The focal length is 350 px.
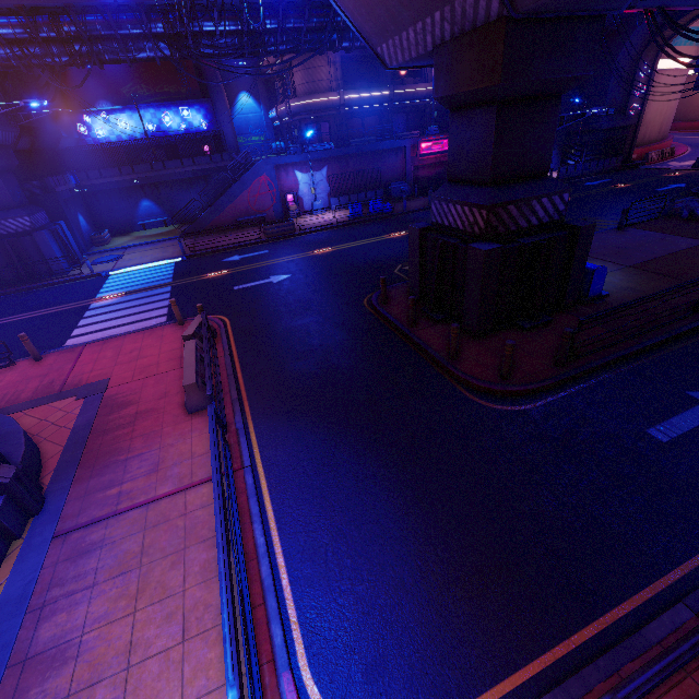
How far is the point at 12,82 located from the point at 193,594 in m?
35.6

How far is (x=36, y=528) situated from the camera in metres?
6.61

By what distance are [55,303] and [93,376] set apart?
35.0ft

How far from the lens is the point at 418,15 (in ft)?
29.3

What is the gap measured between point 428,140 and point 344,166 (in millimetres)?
8159

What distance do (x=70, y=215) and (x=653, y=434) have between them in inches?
1369

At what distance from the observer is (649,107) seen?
34.3 m

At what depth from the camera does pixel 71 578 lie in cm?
575

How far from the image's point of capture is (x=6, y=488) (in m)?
6.38

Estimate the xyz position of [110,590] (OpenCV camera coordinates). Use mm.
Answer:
(-3771, 3806, 5523)

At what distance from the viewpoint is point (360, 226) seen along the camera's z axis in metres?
25.5

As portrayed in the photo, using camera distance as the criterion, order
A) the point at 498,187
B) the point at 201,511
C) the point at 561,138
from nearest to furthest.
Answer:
the point at 201,511, the point at 498,187, the point at 561,138

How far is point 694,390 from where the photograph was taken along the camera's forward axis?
809cm

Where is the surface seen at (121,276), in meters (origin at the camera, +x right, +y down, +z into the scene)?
(-13.74, -4.38, 21.09)

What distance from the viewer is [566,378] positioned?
8.68 m

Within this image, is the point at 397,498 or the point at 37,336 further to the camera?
the point at 37,336

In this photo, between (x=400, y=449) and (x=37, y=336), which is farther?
(x=37, y=336)

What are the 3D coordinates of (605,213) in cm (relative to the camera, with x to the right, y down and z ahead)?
(1572, -835, 2145)

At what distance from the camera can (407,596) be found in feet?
17.0

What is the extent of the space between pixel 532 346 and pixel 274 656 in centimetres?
915

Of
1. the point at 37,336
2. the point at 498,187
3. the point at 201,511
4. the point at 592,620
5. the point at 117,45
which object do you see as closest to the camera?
the point at 592,620

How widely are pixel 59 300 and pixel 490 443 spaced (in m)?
21.9

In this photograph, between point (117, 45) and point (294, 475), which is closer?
point (294, 475)
